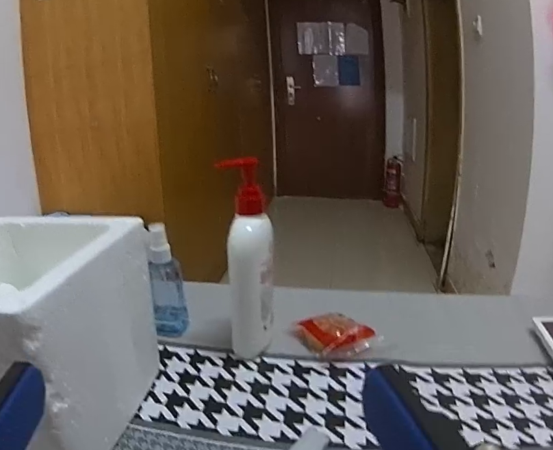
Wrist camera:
0.7 m — is the point at (480, 248) closer than that to the camera?
1) No
2) Yes
=> 1
4 m — is the point at (435, 214) closer than that to the camera?
1) No
2) Yes
=> 2
4 m — is the point at (173, 227) closer than that to the camera?
1) Yes
2) No
=> 1
1.7 m — is the point at (315, 83) closer than that to the camera?
1) No
2) Yes
=> 1
1 m — is the point at (148, 216) closer than that to the camera?
1) No
2) Yes
=> 1
1 m — is the point at (471, 64) closer than that to the camera?
1) No
2) Yes
=> 1
distance the point at (173, 227) and the point at (435, 214)
1) 8.4 m
2) 1.9 m
3) 4.0 m
4) 0.9 m
=> 2
does the point at (419, 360) sit further than 0.25 m away from the lens
1) Yes
2) No
=> 1
